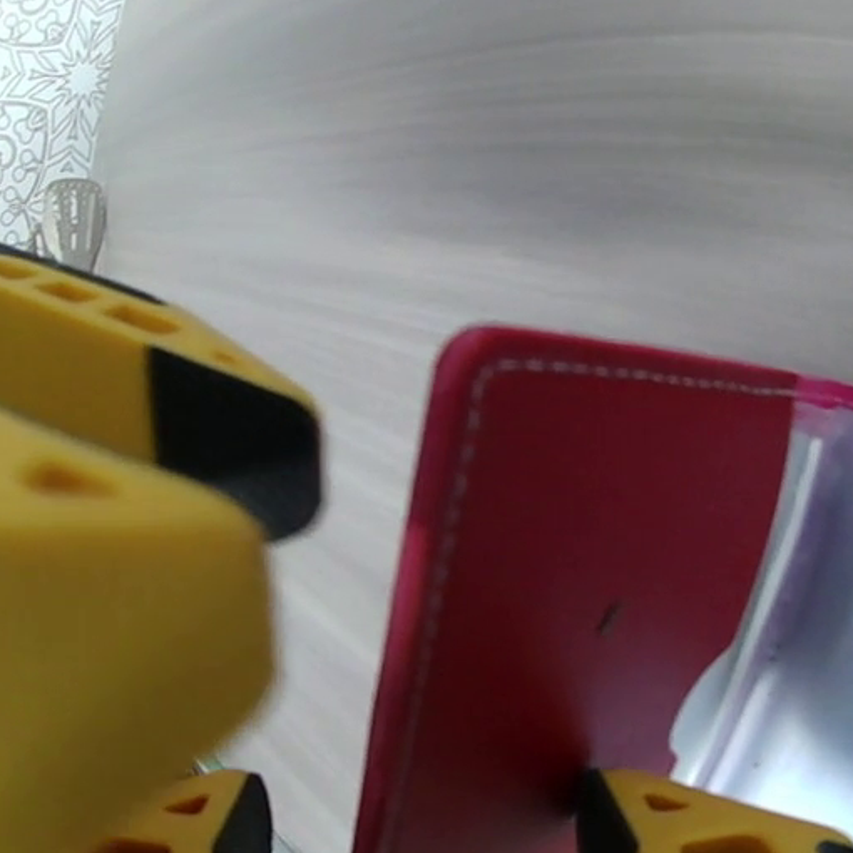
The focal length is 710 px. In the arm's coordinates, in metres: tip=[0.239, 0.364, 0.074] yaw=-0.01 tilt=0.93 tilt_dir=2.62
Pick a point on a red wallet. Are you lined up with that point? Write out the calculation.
Red wallet: pixel (795, 594)
Spot straight below the gripper: (683, 683)
Offset right in the picture ≈ 0.023 m
Offset up in the picture ≈ 0.022 m
Picture right, in the arm's axes = (cos(yaw), sin(yaw)) = (cos(-0.01), sin(-0.01)) = (1.000, -0.010)
Picture up, in the arm's axes = (-sin(yaw), cos(yaw)) = (0.010, 1.000)
Move = offset right × picture right + offset up × picture up = 0.023 × (1.000, -0.010) + 0.022 × (0.010, 1.000) = (0.023, 0.022) m
Goal = tip + move = (0.239, 0.364) + (0.023, 0.022) = (0.262, 0.386) m
Length of the move = √(0.023² + 0.022²) = 0.032 m
Lined up (within 0.02 m)? 0.032 ≥ 0.02, so no
